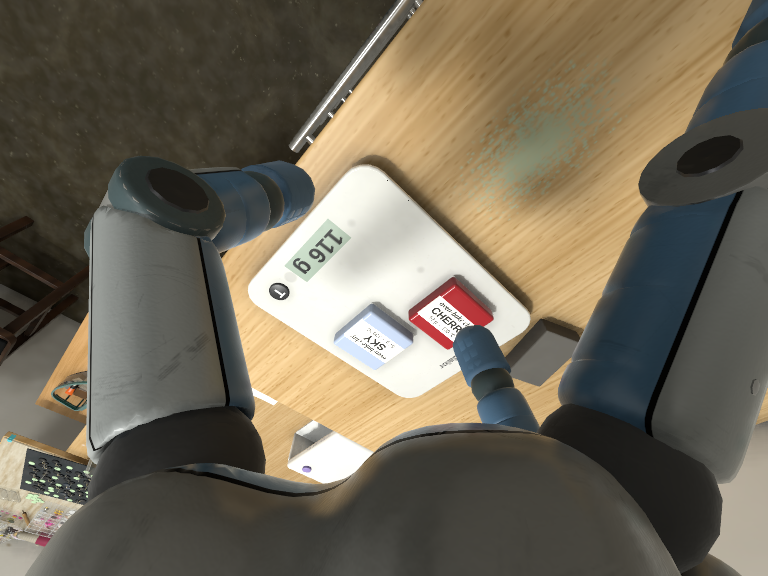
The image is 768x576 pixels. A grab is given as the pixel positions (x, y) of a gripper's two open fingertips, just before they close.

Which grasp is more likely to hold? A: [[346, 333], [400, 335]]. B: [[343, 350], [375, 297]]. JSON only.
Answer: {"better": "B", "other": "too_narrow"}

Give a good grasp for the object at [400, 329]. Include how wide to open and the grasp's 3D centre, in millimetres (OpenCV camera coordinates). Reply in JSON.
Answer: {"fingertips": [[342, 312], [402, 354]], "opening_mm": 77, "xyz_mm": [-10, 44, 334]}

